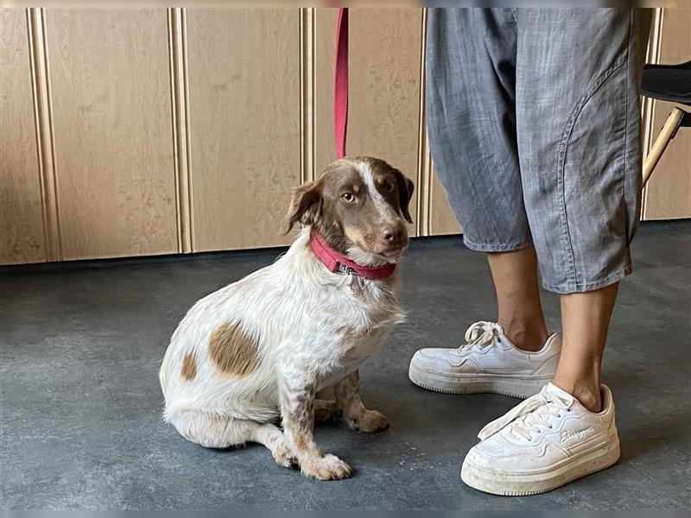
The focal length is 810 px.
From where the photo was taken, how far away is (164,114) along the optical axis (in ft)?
9.65

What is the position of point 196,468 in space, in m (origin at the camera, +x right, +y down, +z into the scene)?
(-0.29, 0.41, 1.59)

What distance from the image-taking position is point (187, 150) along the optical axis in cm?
300

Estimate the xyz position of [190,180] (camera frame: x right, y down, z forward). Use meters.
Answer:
(-0.58, -0.30, 3.02)

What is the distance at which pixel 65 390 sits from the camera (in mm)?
1956

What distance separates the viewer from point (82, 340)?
2287 millimetres

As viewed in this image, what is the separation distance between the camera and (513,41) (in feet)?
5.52

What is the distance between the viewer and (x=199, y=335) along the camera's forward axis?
66.3 inches

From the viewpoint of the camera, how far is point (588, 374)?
158 centimetres

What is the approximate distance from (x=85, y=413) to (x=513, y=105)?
117 centimetres

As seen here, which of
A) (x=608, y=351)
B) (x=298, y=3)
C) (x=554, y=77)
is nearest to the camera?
(x=554, y=77)

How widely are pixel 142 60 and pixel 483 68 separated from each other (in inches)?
61.5

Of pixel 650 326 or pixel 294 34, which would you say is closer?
pixel 650 326

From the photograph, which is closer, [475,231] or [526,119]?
[526,119]

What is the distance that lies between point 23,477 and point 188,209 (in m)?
1.61

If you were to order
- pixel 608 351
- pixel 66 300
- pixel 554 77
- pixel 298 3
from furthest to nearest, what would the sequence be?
pixel 66 300
pixel 608 351
pixel 298 3
pixel 554 77

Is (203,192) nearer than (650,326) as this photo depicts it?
No

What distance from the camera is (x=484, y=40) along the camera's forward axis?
1688 millimetres

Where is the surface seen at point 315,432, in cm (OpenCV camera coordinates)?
(-6, 38, 176)

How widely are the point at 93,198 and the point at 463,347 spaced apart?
162 cm

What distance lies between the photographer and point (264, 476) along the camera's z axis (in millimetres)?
1564

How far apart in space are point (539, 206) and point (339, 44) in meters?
0.51

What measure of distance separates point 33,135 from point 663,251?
7.95 feet
